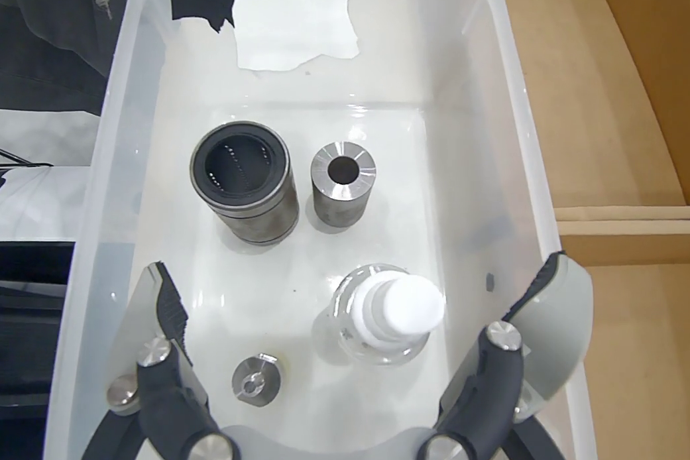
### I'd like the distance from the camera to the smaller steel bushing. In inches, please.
7.7 inches.

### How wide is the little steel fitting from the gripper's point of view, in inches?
1.0 inches.

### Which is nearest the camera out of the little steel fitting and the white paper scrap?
The little steel fitting.

